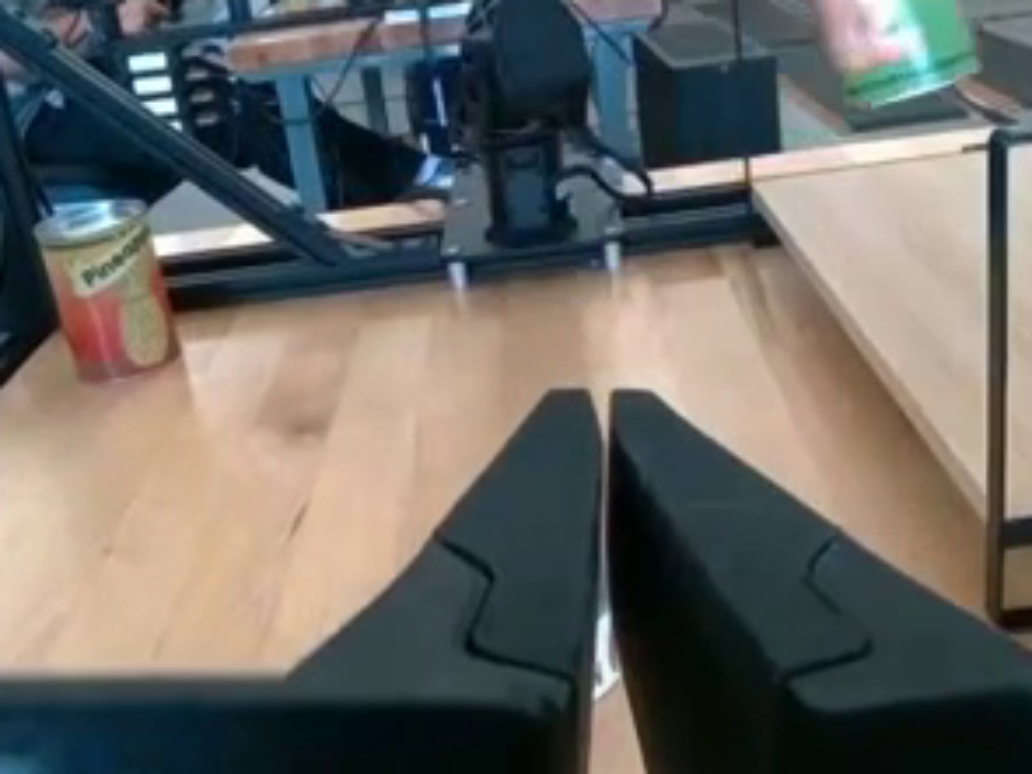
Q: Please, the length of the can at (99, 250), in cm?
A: 10.7 cm
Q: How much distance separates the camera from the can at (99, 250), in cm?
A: 69.3 cm
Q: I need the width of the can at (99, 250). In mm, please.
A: 63 mm
